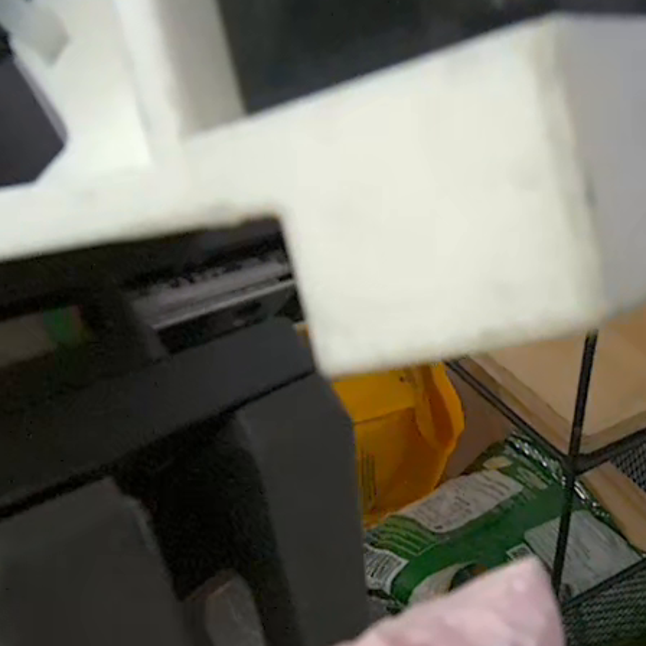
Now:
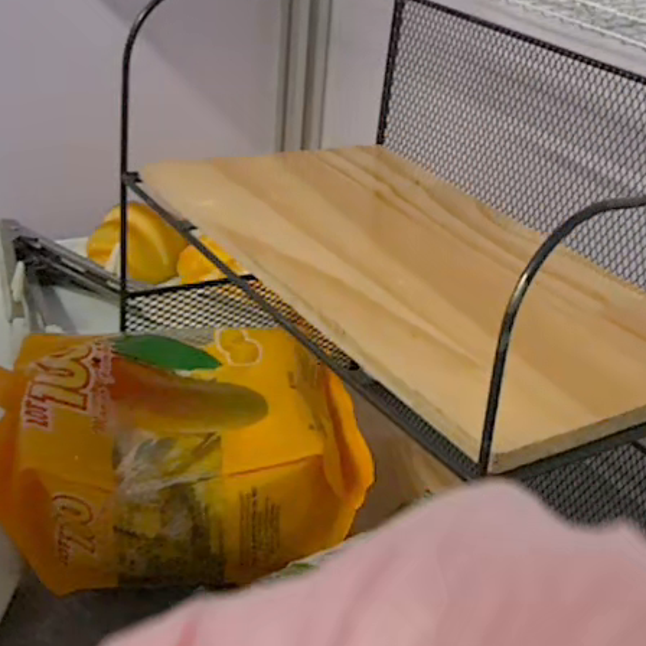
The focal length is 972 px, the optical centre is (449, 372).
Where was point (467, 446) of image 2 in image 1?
[558, 435]
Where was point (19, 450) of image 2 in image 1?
hidden
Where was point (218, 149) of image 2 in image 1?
hidden
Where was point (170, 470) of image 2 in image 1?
hidden
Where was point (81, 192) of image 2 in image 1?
hidden
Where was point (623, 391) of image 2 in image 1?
out of view
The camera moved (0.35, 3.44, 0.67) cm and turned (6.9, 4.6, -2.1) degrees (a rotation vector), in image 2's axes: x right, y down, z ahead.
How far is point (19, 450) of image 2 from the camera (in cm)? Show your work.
In image 1: hidden, so can't triangulate
Estimated depth ≈ 43.3 cm
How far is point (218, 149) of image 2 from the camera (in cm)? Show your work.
In image 1: hidden, so can't triangulate
Estimated depth ≈ 84.8 cm
